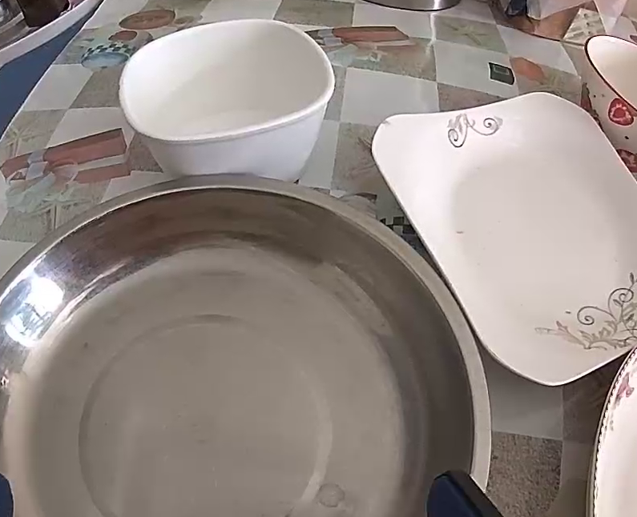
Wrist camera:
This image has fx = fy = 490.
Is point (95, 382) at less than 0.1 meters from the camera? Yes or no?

no

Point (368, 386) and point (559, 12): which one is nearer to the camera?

Point (368, 386) is the nearer one.

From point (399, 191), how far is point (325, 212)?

Just about 0.042 meters.

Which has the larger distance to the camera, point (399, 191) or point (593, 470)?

Point (399, 191) is further.

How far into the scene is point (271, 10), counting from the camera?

Point (271, 10) sits about 0.403 meters away.

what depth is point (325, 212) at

0.229 meters or so.

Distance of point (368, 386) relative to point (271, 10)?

Around 0.343 meters, point to point.

